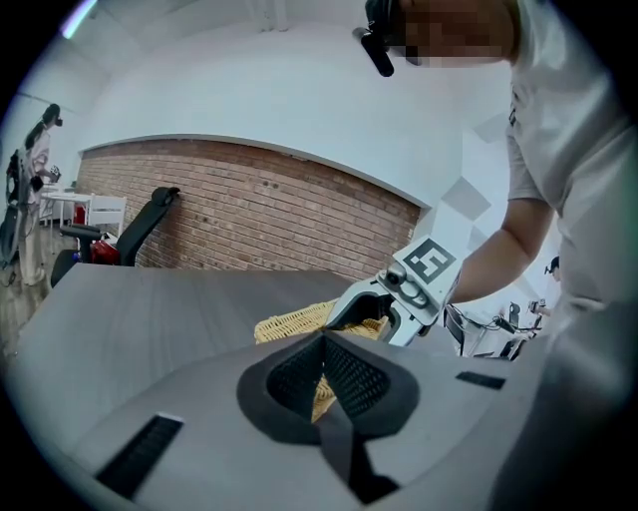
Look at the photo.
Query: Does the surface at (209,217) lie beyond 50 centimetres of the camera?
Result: Yes.
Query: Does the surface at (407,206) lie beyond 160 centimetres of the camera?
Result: No.
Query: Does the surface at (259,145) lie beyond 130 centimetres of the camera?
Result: No.
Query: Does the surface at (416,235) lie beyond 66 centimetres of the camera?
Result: Yes.
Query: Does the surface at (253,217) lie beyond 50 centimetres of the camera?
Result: Yes.
